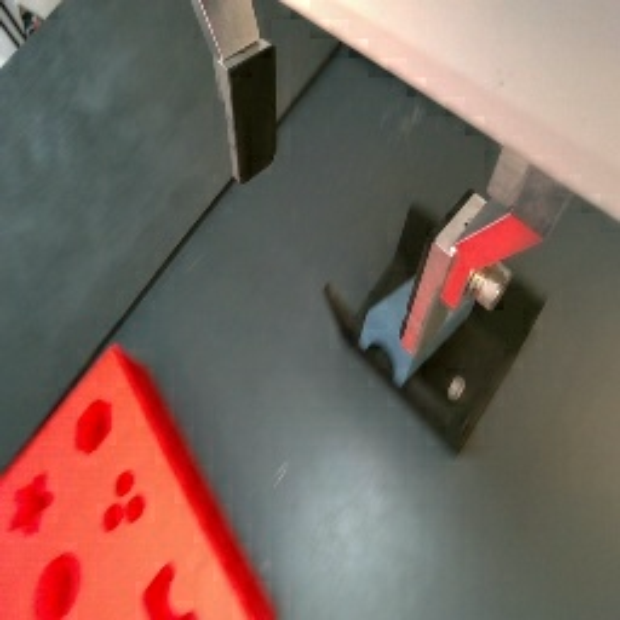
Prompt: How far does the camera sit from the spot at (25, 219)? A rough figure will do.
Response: About 386 mm.

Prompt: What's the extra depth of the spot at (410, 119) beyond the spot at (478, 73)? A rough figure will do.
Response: About 343 mm.

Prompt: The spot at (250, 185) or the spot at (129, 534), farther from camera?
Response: The spot at (250, 185).

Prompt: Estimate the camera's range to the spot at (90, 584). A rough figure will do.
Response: About 285 mm.

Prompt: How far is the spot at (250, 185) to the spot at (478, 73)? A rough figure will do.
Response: About 397 mm.

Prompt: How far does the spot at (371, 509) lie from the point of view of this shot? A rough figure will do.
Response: About 294 mm.

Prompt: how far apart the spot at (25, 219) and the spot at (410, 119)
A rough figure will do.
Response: About 412 mm.

